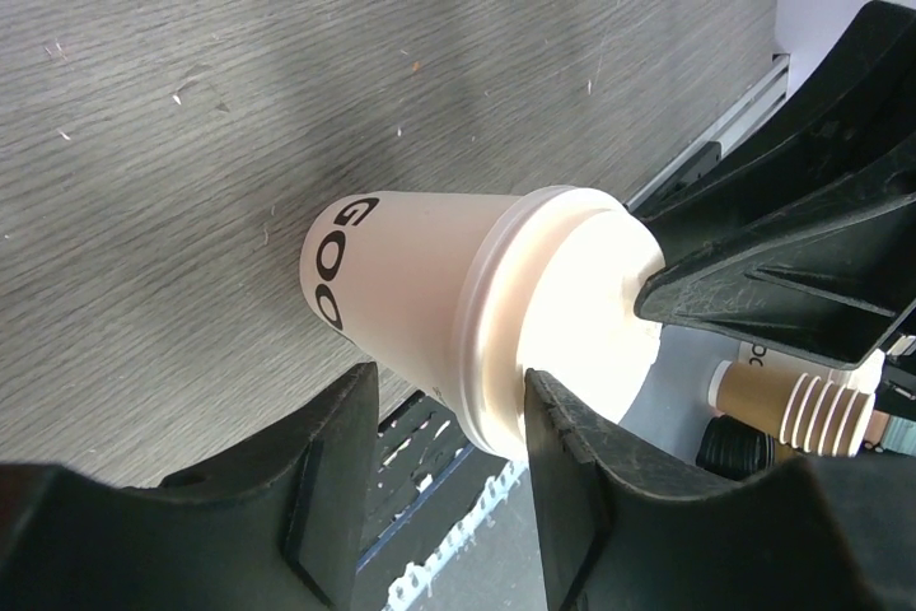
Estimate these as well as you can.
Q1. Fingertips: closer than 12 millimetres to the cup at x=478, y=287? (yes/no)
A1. No.

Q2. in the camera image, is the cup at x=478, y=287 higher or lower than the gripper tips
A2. Higher.

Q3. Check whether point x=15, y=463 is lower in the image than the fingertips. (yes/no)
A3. Yes.

